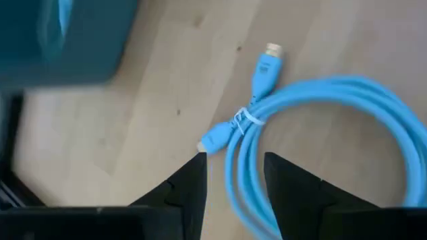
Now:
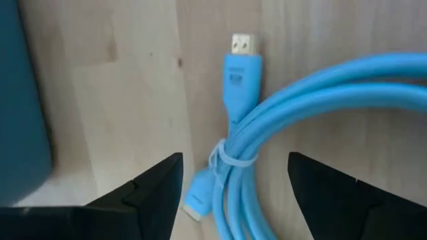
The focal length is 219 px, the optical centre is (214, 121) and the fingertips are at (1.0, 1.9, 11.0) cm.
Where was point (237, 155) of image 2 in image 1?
[257, 117]
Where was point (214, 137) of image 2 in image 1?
[238, 103]
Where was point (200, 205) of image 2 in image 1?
[212, 145]
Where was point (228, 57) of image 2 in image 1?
[263, 55]
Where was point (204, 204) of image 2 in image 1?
[217, 145]
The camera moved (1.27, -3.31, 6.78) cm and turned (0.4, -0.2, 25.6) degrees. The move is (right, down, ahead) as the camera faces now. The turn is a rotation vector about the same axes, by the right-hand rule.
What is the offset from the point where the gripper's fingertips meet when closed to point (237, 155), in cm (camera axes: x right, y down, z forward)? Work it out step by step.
Match in image 1: (257, 117)
Lens distortion: small
Without the rotation = (257, 117) rotated by (-0.4, 0.2, -25.6) degrees = (252, 100)
Parallax in y = 100 - 155 = -55 px
Pixels from centre = 100 - 121 = -21 px
Depth = (focal length × move down - pixels from centre × move ahead) / parallax = (219 × (-3.31) - (-21) × 6.78) / (-55) = (-724.89 - (-142.38)) / (-55) = -582.51 / (-55) = 10.6 cm
Right of the camera = (x - centre x) × depth / focal length = (237 - 214) × 10.6 / 219 = 1.1 cm
Down from the camera = (y - centre y) × depth / focal length = (155 - 121) × 10.6 / 219 = 1.6 cm
From the fingertips = (right, down, depth) - fingertips = (1.1, 1.6, 10.6) - (1.0, 1.9, 11.0) = (0.1, -0.3, -0.4) cm
Between the fingers? yes
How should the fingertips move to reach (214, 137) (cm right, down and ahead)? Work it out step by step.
Match in image 1: (238, 103)
Lens distortion: small
Without the rotation = (238, 103) rotated by (-0.4, 0.2, -25.6) degrees = (229, 96)
Parallax in y = 96 - 137 = -41 px
Pixels from centre = 96 - 121 = -25 px
Depth = (focal length × move down - pixels from centre × move ahead) / parallax = (219 × (-3.31) - (-25) × 6.78) / (-41) = (-724.89 - (-169.5)) / (-41) = -555.39 / (-41) = 13.5 cm
Right of the camera = (x - centre x) × depth / focal length = (214 - 214) × 13.5 / 219 = 0.0 cm
Down from the camera = (y - centre y) × depth / focal length = (137 - 121) × 13.5 / 219 = 1.0 cm
From the fingertips = (right, down, depth) - fingertips = (0.0, 1.0, 13.5) - (1.0, 1.9, 11.0) = (-1.0, -0.9, 2.5) cm
Between the fingers? no
